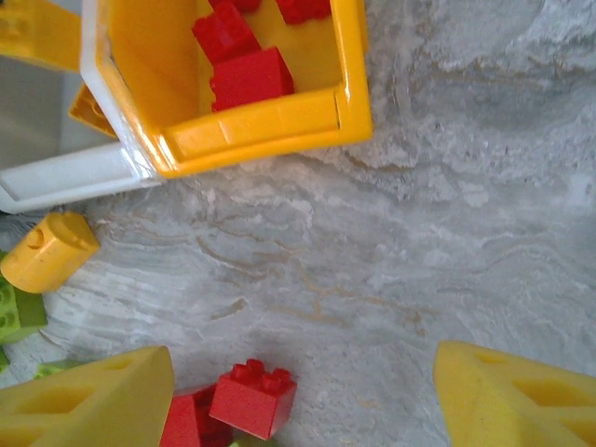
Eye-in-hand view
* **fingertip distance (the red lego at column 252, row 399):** 89 mm
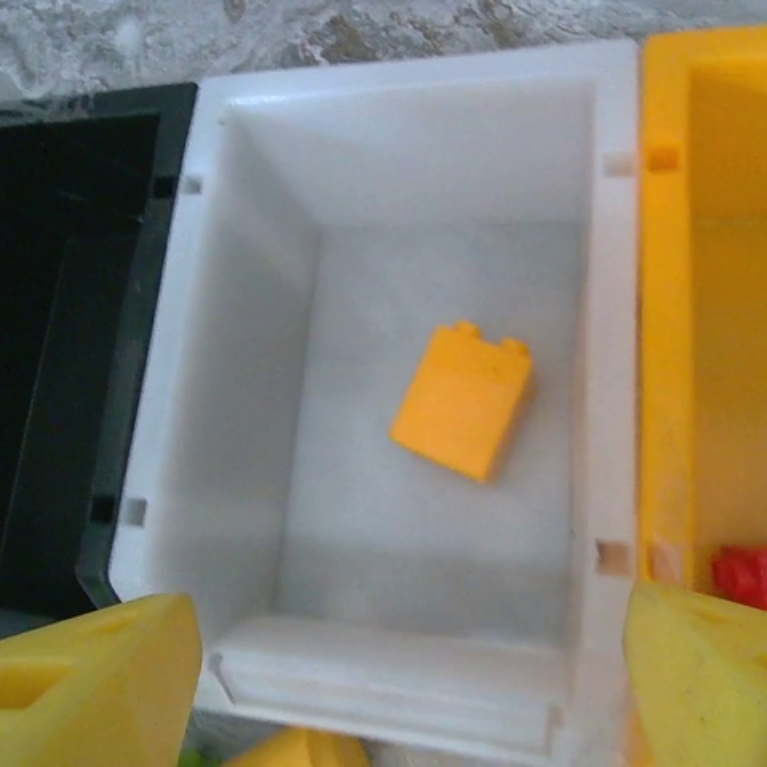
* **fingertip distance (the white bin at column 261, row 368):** 121 mm
